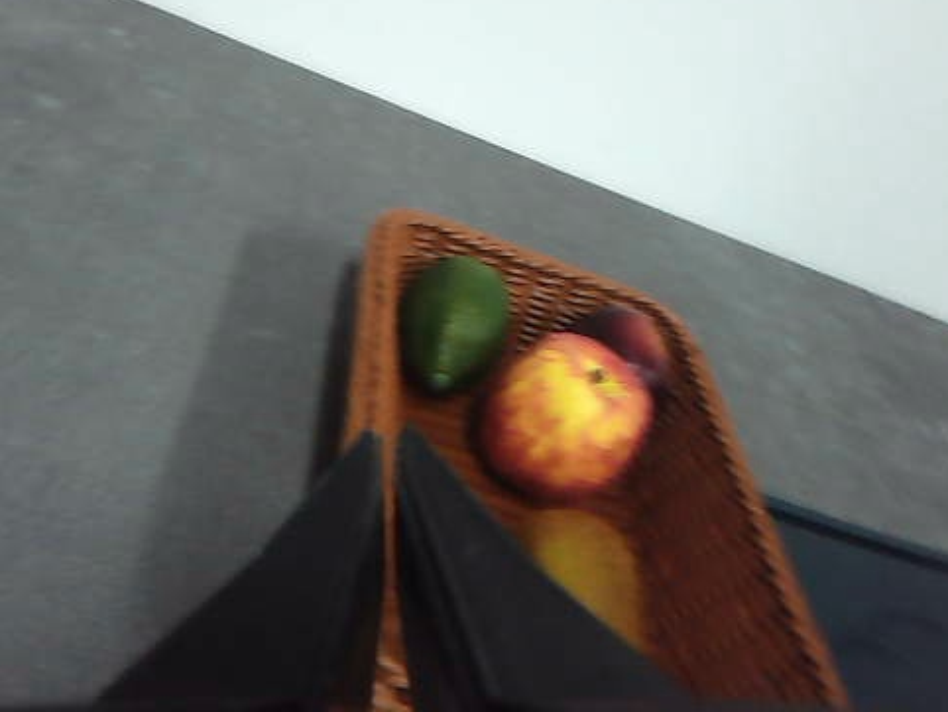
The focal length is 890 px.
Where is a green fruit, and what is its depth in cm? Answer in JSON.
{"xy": [457, 299], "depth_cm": 43.0}
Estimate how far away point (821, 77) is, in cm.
74.7
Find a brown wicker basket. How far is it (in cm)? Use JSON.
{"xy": [726, 622], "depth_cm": 36.5}
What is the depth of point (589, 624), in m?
0.077
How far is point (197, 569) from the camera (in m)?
0.328
